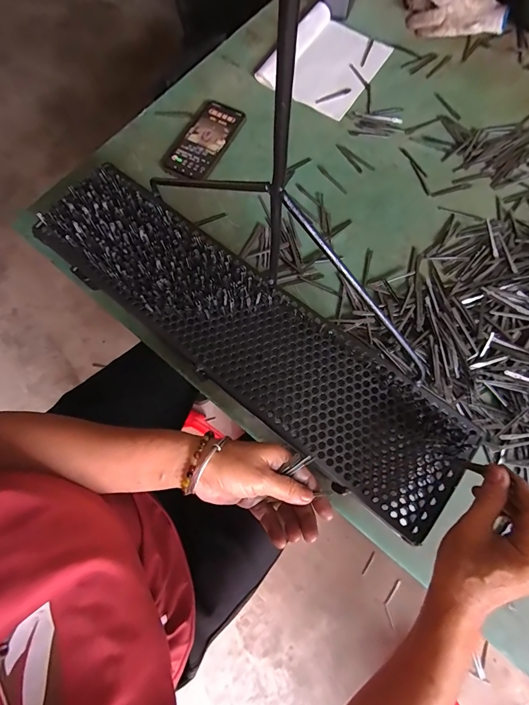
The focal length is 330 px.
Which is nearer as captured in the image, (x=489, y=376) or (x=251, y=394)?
(x=251, y=394)

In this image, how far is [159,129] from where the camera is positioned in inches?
22.20

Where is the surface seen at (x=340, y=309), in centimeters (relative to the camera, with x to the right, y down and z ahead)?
(11.0, -6.3, 47.7)

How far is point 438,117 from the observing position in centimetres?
56.5

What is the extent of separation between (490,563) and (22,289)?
150.8 cm

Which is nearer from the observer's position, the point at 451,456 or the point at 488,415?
the point at 451,456

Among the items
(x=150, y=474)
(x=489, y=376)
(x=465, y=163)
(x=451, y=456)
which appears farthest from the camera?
(x=465, y=163)

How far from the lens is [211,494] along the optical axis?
306 millimetres

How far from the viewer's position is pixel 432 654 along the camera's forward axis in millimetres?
260

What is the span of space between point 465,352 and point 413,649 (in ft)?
1.09

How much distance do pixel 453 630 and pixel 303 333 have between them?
297 mm

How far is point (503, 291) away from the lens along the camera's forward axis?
0.46m

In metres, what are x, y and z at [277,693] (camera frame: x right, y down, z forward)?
(0.033, 0.893, 0.865)

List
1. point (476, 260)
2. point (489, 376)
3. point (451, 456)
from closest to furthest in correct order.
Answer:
point (451, 456)
point (489, 376)
point (476, 260)

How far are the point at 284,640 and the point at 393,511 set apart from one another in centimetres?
81.7

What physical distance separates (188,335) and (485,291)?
41.8cm

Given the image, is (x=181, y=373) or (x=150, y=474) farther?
(x=181, y=373)

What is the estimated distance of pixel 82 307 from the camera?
116.8 centimetres

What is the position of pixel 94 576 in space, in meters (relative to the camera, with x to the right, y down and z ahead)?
(-0.122, 0.160, 0.236)

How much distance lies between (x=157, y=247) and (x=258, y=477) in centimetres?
30.0

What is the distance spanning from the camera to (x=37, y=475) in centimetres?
28.2

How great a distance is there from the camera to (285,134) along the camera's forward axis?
222mm

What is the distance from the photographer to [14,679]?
0.608 feet
